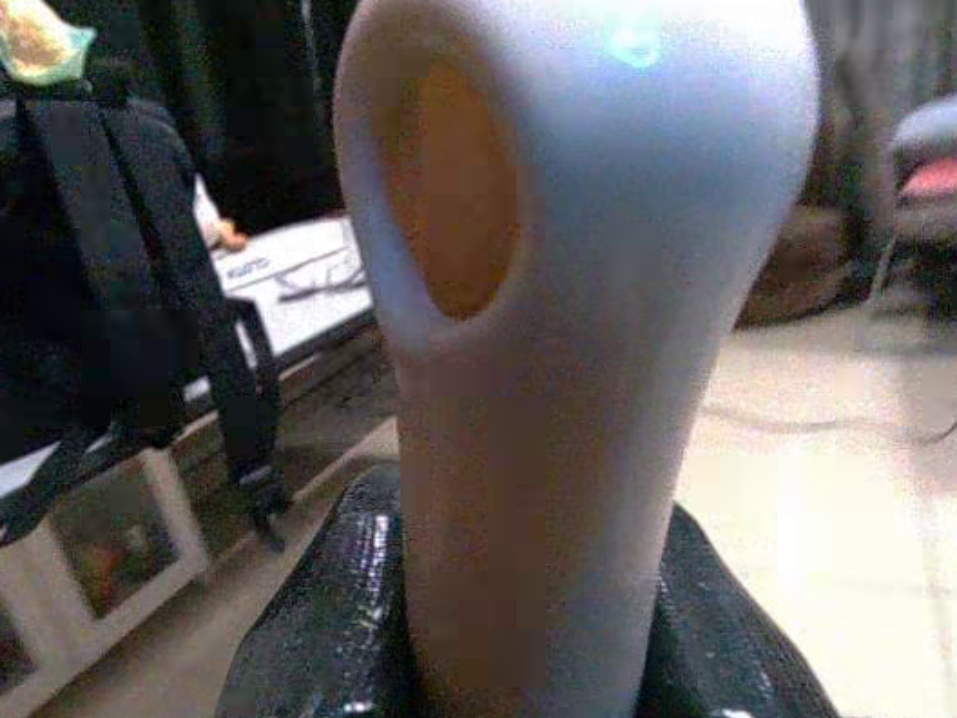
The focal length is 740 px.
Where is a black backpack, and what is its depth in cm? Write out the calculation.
Location: (86, 330)
Edge pixels: (64, 86), (71, 485)
Size in the image = √((71 − 64)² + (485 − 86)²) = 399 px
True size ≈ 24.9 cm
Distance = focal length × true size ÷ size in the image = 740 × 24.9 ÷ 399 = 46.2 cm
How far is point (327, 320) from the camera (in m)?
0.75
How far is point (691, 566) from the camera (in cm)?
6.6
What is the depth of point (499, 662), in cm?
5.7
